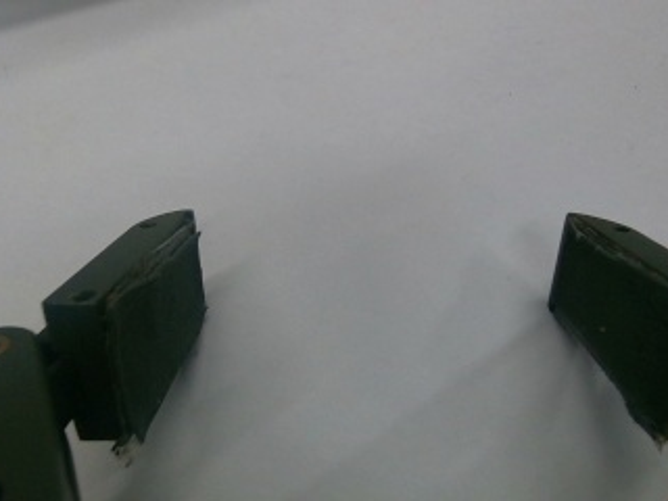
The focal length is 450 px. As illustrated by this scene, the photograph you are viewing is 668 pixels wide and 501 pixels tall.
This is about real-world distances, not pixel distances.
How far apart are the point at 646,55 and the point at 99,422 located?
19.5 centimetres

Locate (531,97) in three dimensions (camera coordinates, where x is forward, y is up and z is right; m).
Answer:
(0.144, 0.050, 0.064)

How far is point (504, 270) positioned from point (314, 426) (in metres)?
0.057

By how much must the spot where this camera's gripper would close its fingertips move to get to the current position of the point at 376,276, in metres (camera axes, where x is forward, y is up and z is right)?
(0.000, -0.011, 0.002)

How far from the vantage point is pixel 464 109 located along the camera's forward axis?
0.141 meters

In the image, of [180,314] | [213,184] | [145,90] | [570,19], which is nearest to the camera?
[180,314]

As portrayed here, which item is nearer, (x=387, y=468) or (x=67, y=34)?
(x=387, y=468)

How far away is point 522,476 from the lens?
0.273ft

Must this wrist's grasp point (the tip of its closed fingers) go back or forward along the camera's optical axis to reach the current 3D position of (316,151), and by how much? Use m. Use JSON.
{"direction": "forward", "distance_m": 0.024}

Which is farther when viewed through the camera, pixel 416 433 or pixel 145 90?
pixel 145 90

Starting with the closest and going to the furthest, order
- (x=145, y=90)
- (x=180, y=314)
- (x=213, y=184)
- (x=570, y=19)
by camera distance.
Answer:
(x=180, y=314) → (x=213, y=184) → (x=145, y=90) → (x=570, y=19)

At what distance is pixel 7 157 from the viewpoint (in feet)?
0.431

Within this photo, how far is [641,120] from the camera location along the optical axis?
0.452ft

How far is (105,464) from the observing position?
8.6 centimetres

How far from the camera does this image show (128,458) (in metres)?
0.087

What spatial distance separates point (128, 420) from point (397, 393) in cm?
5.1

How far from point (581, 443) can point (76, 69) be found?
180 millimetres

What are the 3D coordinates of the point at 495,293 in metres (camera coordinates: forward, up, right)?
(0.105, -0.010, 0.038)

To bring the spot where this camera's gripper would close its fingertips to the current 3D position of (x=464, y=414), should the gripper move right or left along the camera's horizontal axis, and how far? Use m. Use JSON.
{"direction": "right", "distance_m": 0.018}

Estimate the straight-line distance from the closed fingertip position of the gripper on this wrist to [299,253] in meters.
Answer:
0.018

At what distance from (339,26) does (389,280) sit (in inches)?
4.29

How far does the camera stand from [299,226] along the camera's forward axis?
11.6 centimetres

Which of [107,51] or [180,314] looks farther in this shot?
[107,51]

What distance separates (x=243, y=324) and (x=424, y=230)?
5.0cm

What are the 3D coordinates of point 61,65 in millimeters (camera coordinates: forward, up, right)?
(155, 62, -92)

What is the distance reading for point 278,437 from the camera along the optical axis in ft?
0.290

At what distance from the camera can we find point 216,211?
0.119 m
